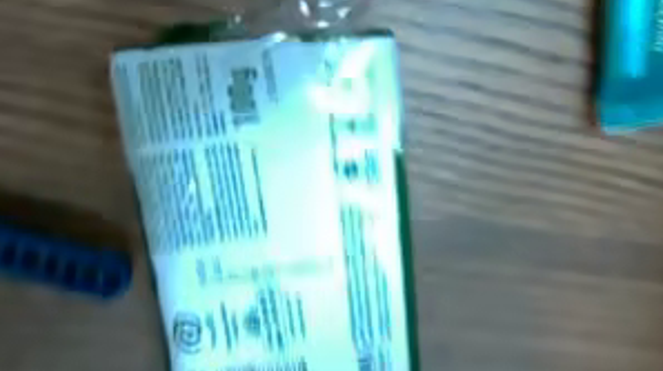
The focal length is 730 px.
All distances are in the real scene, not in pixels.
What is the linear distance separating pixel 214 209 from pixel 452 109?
6.4cm

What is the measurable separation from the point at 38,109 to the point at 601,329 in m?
0.15

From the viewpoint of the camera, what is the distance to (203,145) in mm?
145

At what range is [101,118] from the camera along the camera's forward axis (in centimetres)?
16.9

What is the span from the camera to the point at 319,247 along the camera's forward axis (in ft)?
0.49

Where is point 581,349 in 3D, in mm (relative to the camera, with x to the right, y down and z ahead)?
(68, 45, 188)

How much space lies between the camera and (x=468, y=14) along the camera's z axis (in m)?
0.17

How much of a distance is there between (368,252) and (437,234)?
0.04 metres

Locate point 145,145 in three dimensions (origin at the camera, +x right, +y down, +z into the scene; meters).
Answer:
(-0.036, -0.007, 0.145)

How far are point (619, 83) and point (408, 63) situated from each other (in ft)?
0.17

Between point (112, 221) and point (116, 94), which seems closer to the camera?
point (116, 94)

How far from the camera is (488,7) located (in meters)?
0.17

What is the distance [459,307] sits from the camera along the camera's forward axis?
0.18 m

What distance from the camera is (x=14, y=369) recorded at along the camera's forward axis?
17.5 centimetres

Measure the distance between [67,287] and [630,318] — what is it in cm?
14.3

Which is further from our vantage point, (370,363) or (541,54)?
(541,54)

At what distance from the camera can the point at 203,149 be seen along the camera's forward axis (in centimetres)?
14.5

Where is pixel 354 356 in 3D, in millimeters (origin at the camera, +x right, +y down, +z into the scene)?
(5, 37, 154)

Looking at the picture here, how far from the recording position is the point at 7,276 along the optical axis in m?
0.17

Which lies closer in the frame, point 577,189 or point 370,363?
point 370,363

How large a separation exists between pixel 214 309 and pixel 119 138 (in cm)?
4.7
